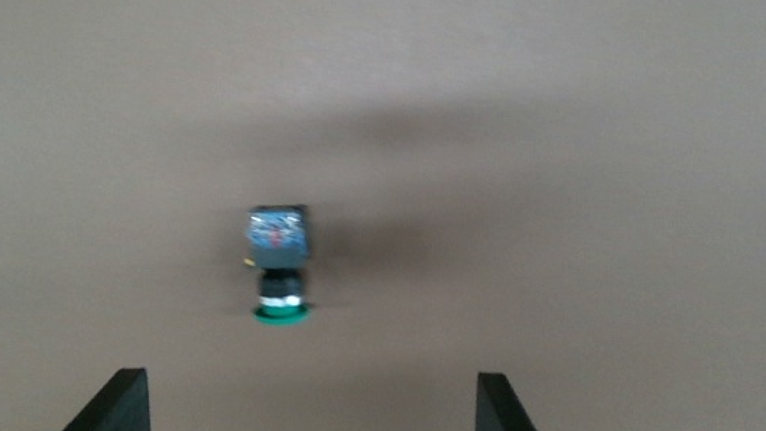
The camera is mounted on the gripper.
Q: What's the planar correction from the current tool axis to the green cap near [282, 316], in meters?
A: It's 0.036 m to the left and 0.055 m down in the gripper's frame.
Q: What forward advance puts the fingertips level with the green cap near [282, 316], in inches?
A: Around 8.3 in to go.
